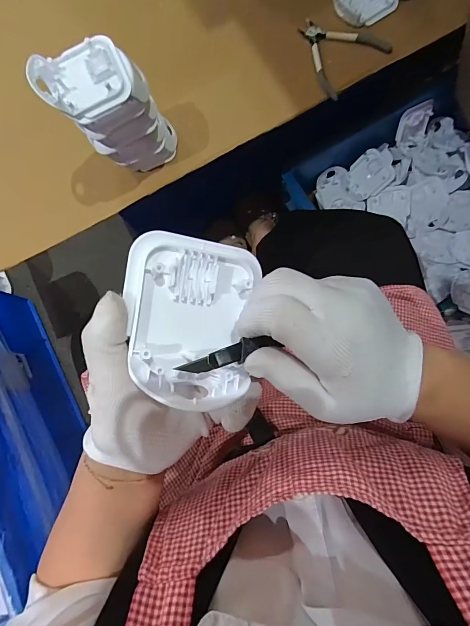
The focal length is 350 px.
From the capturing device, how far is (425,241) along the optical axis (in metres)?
0.77

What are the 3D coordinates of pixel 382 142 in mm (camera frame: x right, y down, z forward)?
(319, -367, 758)

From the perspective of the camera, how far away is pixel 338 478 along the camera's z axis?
9.14 inches

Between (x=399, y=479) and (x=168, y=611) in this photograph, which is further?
(x=399, y=479)

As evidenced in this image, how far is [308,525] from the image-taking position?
9.75 inches

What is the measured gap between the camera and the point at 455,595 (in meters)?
0.18

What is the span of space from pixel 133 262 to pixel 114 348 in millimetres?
53

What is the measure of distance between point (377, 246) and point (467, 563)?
42.4cm

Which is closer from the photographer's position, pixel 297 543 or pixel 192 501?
pixel 297 543

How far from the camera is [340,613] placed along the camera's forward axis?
181mm

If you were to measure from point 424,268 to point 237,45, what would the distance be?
0.56 meters

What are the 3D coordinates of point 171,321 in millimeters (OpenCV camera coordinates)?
(-41, 6, 225)

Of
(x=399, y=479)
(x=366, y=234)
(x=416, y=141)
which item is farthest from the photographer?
(x=416, y=141)

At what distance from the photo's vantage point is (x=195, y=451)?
17.32 inches

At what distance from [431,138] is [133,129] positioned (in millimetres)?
660

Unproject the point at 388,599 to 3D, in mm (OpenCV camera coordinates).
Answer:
(79, 148, 182)

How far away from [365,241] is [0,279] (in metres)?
0.92

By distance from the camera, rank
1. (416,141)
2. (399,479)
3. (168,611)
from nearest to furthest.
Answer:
(168,611) → (399,479) → (416,141)

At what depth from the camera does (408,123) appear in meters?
0.73

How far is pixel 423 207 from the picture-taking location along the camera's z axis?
0.76m

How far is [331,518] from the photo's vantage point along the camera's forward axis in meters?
0.24

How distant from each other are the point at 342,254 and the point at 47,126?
1.796 feet

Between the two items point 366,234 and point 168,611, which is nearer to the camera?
point 168,611
